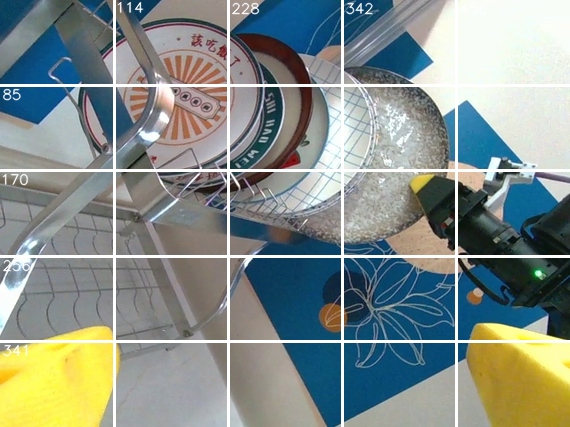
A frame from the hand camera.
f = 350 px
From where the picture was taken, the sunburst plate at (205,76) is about 36.0cm away.
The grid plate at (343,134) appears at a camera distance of 48.1cm.
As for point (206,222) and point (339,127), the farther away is point (339,127).
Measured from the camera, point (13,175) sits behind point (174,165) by 26.6cm.
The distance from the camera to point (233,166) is 36.5cm.
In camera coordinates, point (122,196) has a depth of 79.9cm.
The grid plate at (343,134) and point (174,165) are 24.8cm apart.
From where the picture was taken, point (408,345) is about 69.7cm away.
